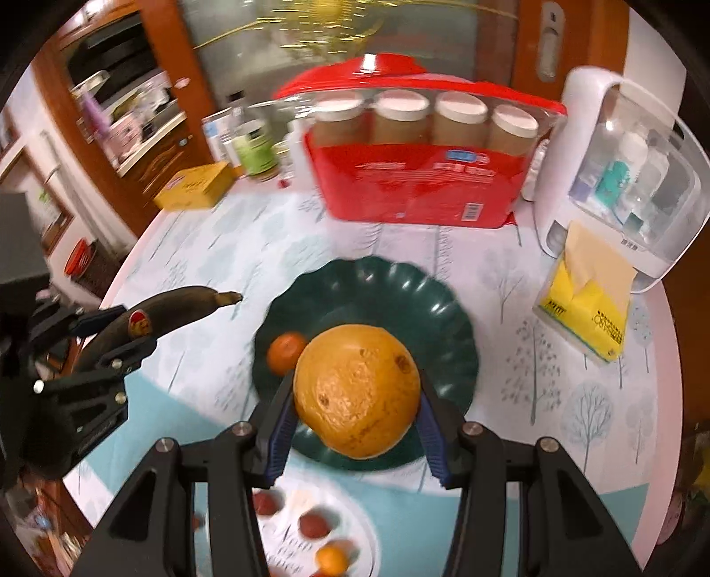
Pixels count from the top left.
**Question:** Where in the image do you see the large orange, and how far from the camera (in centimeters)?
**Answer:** 357,391, 9.0cm

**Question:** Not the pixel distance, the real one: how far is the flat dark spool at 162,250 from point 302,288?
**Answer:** no flat dark spool in view

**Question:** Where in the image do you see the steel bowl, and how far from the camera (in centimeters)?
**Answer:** not in this picture

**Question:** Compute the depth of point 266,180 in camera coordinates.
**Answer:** around 48.3cm

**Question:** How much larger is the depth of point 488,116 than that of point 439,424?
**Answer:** around 13.6cm

